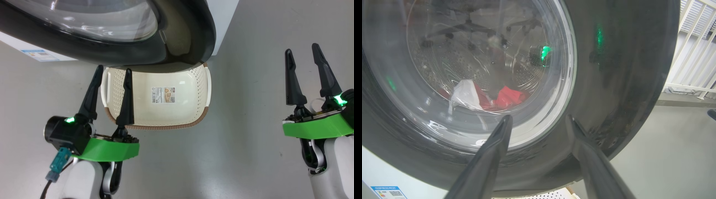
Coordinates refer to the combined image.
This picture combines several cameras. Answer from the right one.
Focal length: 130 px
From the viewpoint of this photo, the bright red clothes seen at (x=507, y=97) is 350 mm away.
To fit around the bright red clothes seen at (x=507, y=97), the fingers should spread 65 mm.
